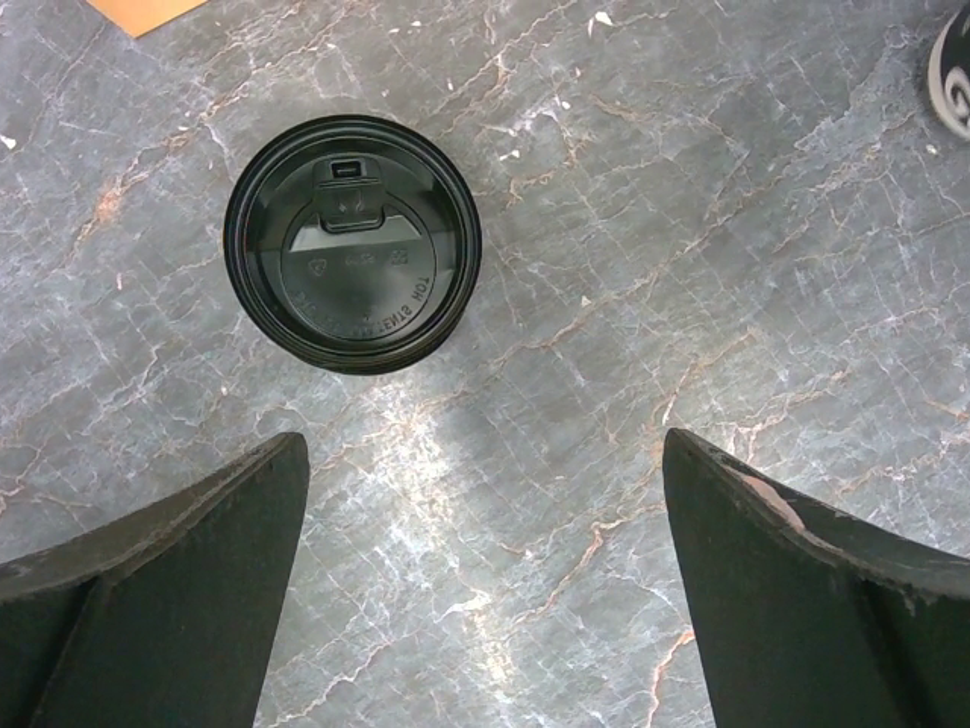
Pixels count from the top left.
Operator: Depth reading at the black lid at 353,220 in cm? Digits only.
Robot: 24.8
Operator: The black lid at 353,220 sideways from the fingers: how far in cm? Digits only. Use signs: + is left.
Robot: 4.9
